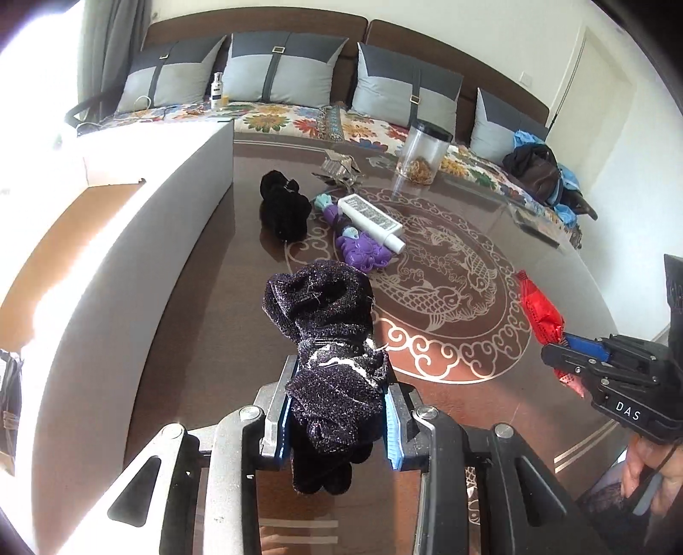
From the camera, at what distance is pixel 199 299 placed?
21.9cm

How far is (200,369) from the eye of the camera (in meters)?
0.182

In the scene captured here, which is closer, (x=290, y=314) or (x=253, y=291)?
(x=290, y=314)

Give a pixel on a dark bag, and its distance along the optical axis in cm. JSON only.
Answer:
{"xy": [538, 170], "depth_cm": 92.9}

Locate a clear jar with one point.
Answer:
[422,154]

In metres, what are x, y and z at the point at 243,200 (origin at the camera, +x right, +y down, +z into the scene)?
(-0.122, -0.127, 0.320)

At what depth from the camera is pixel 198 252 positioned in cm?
25.2

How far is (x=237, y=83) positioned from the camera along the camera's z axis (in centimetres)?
84.0

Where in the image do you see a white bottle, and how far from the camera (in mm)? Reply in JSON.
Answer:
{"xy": [373, 220], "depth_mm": 319}

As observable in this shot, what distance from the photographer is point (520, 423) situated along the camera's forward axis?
20.2 centimetres

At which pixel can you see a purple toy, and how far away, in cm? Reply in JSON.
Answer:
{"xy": [363, 252], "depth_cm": 27.1}

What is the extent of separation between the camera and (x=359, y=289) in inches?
4.95

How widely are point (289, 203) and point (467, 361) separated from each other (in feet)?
0.824

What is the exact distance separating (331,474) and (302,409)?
0.031 metres

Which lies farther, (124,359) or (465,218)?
(465,218)

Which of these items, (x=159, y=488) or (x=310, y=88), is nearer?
(x=159, y=488)

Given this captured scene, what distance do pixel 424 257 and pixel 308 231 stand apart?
151mm

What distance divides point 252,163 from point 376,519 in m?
0.492

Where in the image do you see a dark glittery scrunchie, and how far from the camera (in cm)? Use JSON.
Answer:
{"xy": [328, 324], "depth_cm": 11.5}

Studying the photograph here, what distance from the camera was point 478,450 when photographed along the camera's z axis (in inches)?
2.49

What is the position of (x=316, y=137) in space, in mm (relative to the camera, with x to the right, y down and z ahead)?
(-59, -511, 734)

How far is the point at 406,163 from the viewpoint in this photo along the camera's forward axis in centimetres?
46.0

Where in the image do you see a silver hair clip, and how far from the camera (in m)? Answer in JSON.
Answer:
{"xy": [341, 167], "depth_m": 0.338}
